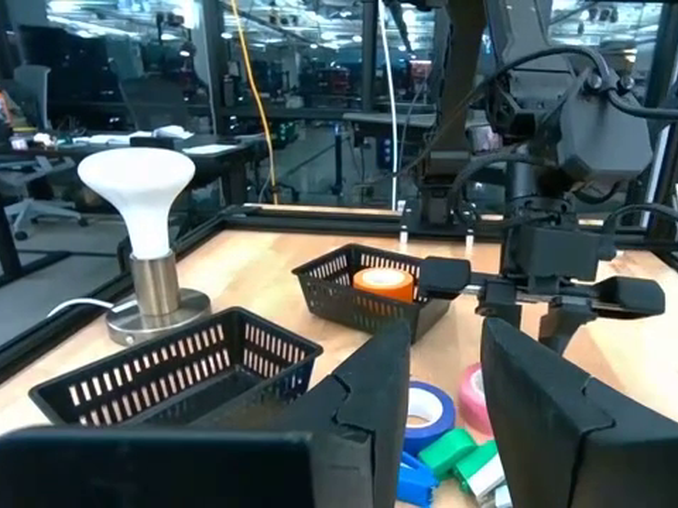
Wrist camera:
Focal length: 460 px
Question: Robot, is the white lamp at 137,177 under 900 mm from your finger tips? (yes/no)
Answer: yes

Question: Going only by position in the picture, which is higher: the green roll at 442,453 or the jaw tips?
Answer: the jaw tips

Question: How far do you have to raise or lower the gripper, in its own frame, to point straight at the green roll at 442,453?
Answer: down: 164 mm

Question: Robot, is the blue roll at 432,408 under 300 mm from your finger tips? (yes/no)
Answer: yes

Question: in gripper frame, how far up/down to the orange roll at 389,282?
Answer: down: 128 mm

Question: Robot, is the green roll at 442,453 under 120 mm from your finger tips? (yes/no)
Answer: no

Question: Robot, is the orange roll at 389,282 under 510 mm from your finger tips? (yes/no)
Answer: yes

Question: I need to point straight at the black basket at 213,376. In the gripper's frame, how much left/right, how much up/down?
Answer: left: 170 mm, down: 170 mm

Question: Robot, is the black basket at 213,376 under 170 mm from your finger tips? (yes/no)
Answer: no

